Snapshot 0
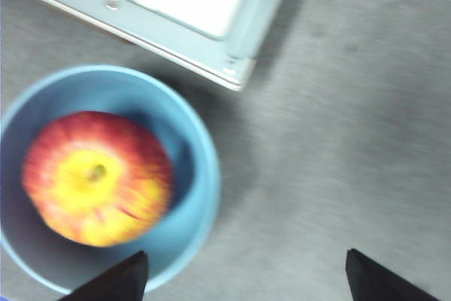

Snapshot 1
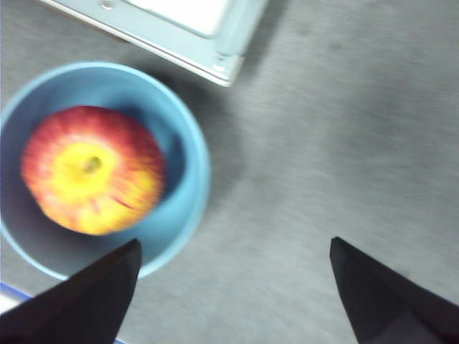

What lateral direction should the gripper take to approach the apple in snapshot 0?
Left
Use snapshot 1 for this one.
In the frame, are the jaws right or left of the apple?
Right
